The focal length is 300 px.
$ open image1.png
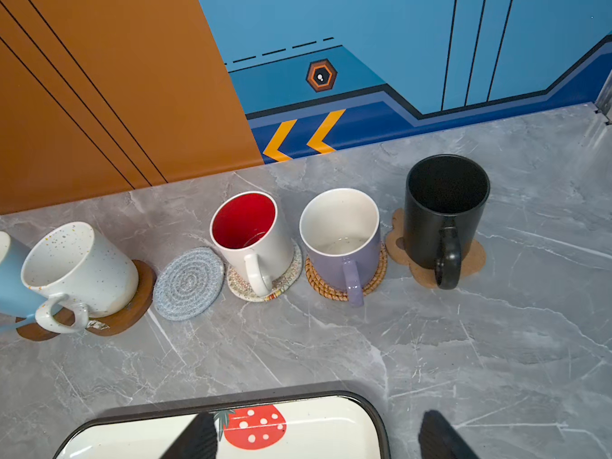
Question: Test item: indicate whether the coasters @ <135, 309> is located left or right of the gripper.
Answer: left

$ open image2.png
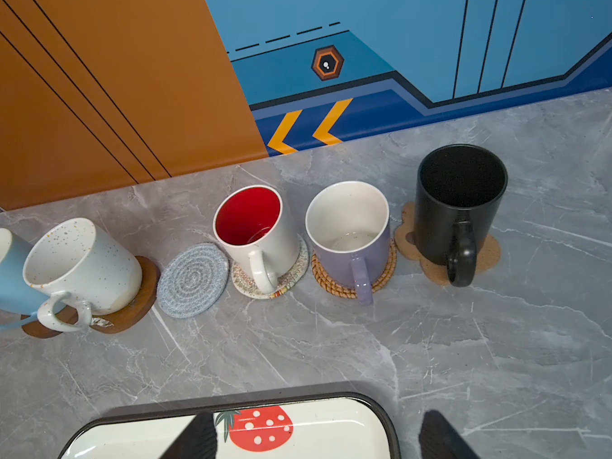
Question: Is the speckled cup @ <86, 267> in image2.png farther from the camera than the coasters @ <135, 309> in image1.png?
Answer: No

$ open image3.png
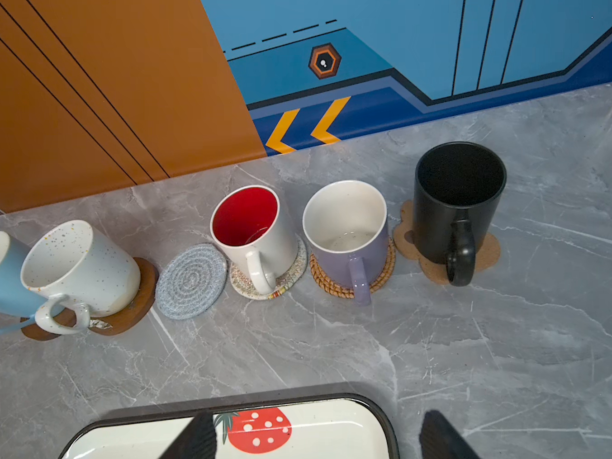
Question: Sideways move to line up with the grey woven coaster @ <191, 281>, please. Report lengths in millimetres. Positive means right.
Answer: -177

